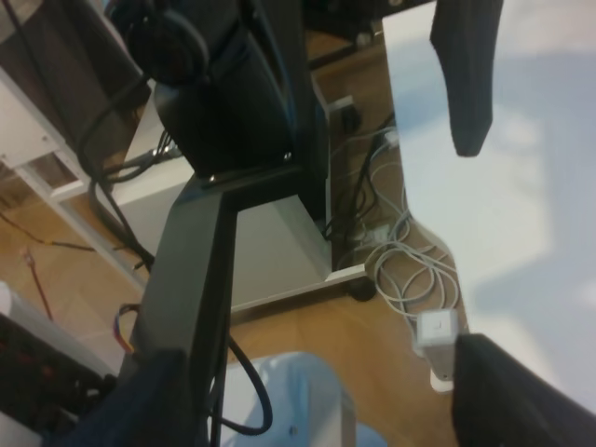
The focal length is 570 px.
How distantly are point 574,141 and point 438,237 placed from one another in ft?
0.36

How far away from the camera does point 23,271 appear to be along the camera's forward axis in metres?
2.07

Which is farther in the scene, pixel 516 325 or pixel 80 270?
pixel 80 270

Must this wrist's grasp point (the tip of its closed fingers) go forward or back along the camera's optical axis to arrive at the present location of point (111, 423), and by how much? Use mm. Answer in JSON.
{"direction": "back", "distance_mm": 32}

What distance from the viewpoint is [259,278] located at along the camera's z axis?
1260 millimetres

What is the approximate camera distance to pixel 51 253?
2.08 m

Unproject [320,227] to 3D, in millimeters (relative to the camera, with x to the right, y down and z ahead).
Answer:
(53, 9, 1444)

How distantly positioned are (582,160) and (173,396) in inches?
13.38

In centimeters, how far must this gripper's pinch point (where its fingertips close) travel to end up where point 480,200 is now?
28.9

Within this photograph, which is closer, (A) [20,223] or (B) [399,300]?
(B) [399,300]

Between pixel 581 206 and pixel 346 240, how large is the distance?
3.746 ft

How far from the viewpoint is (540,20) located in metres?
0.48

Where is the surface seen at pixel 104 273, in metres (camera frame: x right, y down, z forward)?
(-0.639, 0.161, 1.868)

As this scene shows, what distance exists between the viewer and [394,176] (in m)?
1.60

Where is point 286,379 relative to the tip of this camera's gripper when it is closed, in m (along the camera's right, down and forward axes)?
(-0.016, 0.120, 0.430)

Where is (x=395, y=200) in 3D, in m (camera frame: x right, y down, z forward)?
(0.258, -0.064, 1.535)

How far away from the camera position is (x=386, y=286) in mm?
1335

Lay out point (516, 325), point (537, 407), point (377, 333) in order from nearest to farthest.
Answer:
point (537, 407)
point (516, 325)
point (377, 333)

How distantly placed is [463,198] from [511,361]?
0.30 m

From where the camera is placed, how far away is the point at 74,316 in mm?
1782

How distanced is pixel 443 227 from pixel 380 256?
102.3 cm

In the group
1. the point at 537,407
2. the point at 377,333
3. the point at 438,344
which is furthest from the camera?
the point at 377,333

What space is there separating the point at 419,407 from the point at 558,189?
835mm

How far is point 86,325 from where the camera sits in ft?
5.68

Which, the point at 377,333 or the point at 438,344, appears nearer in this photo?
the point at 438,344

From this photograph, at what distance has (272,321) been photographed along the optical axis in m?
1.39

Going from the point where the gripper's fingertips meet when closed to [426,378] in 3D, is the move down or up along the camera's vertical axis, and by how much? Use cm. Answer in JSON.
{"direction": "down", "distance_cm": 27.7}
